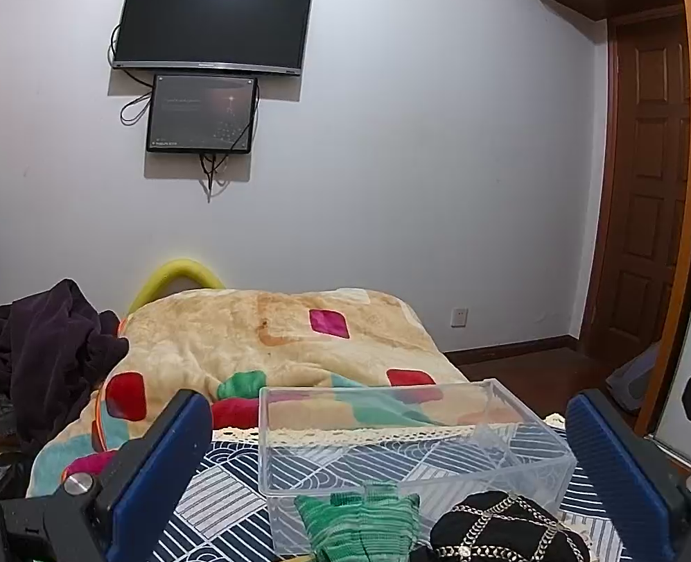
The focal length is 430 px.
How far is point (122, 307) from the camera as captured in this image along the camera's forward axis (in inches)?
60.36

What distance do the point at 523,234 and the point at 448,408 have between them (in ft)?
6.02

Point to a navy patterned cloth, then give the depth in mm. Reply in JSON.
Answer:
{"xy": [224, 546], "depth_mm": 278}

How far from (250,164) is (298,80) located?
37.7 centimetres

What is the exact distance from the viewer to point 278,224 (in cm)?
166.2

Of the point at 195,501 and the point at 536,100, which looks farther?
the point at 536,100

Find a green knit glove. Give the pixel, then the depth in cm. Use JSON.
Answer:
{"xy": [366, 560], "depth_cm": 20.9}

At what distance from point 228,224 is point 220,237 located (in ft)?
0.20

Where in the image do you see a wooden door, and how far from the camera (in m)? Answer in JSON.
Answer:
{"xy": [640, 213], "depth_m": 1.804}

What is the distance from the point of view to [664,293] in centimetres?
166.5

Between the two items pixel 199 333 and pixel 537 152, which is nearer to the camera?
pixel 199 333

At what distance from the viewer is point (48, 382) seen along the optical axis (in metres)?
0.61

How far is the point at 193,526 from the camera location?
294mm

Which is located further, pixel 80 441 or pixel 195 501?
pixel 80 441

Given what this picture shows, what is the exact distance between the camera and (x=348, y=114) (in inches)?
64.25

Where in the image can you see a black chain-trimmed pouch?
(501,535)

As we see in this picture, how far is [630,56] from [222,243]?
7.551 feet

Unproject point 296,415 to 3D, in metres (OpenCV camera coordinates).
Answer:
(-0.054, 0.142, 0.436)

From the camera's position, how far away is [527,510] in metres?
0.27

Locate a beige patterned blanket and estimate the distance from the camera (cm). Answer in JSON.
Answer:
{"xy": [279, 338], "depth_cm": 83.9}

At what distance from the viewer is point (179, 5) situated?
49.42 inches

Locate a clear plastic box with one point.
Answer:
[411,452]

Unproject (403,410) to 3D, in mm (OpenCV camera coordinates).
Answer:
(62, 143, 454)
